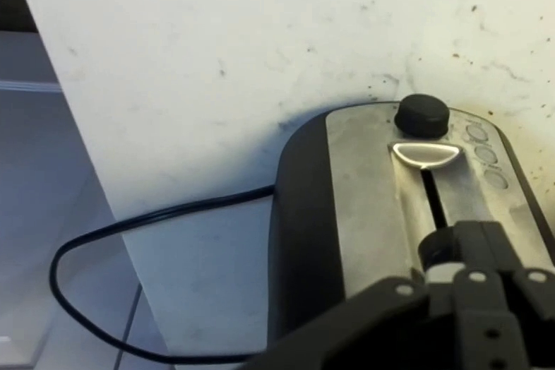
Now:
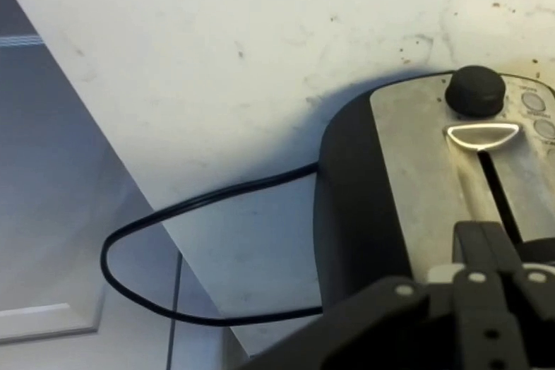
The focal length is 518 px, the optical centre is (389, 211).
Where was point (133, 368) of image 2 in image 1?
out of view
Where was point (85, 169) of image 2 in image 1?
[57, 207]
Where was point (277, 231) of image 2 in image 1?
[237, 259]
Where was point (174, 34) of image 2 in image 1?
[163, 46]
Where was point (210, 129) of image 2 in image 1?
[183, 143]
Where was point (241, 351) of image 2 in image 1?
out of view
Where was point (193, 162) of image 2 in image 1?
[162, 175]
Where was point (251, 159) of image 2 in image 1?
[220, 178]
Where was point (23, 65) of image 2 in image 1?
[16, 107]
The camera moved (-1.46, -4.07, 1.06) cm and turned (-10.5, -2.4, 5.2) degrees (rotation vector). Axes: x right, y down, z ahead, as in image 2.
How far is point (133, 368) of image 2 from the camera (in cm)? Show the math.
Match in image 1: out of view, so can't triangulate
Depth: about 56.4 cm
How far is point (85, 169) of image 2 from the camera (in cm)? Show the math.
Match in image 1: (57, 207)
Lens distortion: small
Without the rotation = (57, 207) rotated by (10.5, 2.4, -5.2) degrees = (80, 141)
Shift in y = 141 - 169 = -28 px
Pixels from centre = 141 - 211 = -70 px
Depth = (focal length * move down - pixels from centre * move ahead) / shift = (518 * (-4.07) - (-70) * 1.06) / (-28) = (-2108.26 - (-74.2)) / (-28) = -2034.06 / (-28) = 72.6 cm
